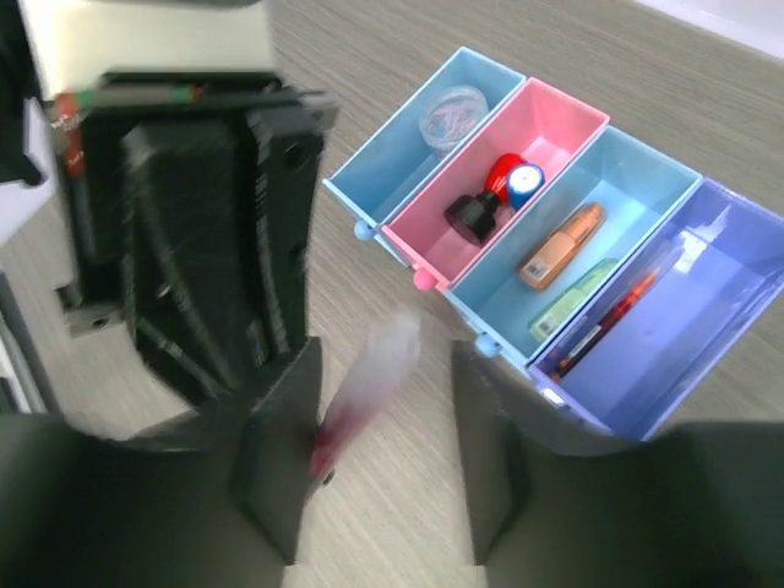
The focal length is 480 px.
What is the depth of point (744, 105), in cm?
38.0
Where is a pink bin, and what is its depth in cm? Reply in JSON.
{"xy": [545, 125], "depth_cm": 40.5}
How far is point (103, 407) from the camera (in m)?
0.496
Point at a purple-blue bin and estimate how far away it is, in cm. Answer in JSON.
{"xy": [717, 251], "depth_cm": 34.6}
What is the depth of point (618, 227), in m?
0.377
